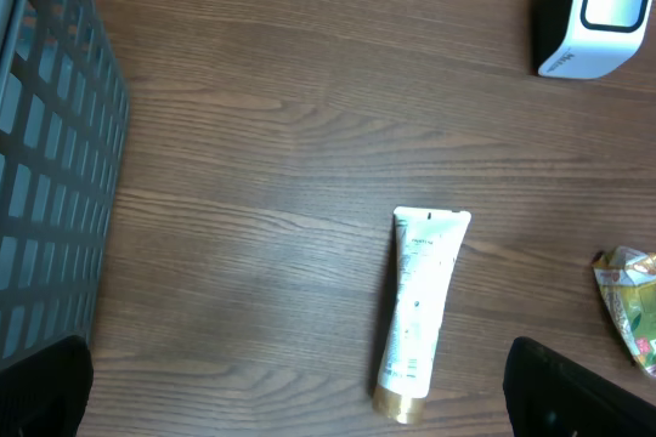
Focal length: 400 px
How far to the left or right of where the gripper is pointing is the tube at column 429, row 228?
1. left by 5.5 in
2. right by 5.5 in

2.

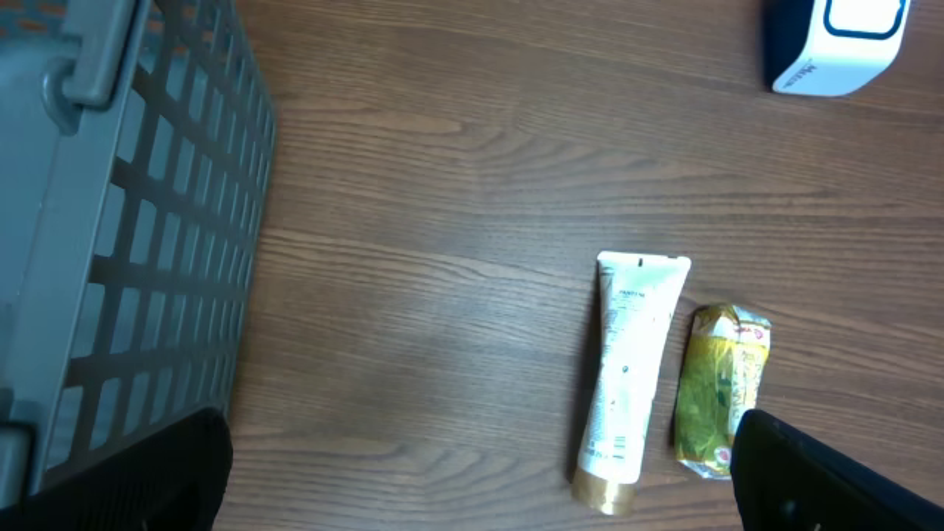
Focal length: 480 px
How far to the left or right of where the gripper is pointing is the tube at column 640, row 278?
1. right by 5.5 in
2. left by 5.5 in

1.

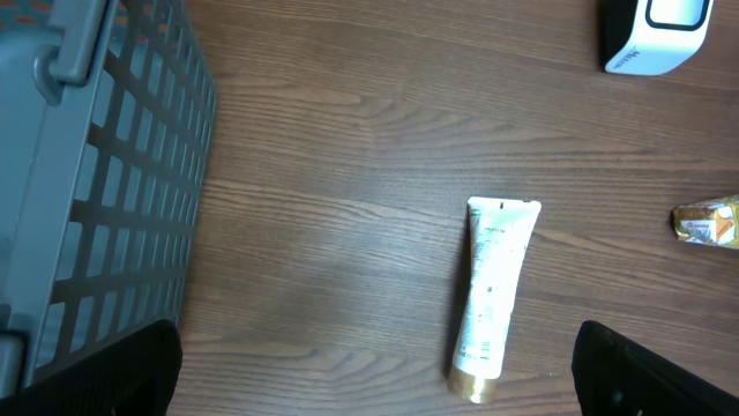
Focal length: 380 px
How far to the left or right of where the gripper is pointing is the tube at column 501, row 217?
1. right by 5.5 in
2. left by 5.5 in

1.

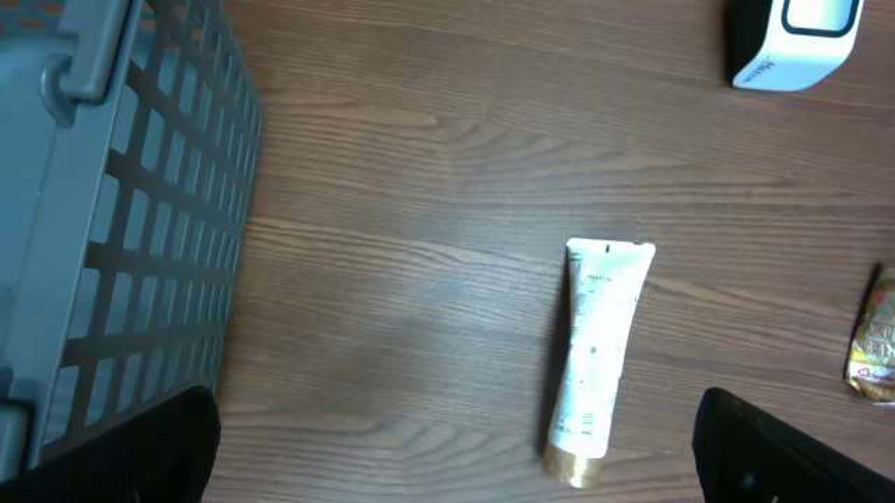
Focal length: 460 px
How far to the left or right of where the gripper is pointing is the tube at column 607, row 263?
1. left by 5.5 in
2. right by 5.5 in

2.

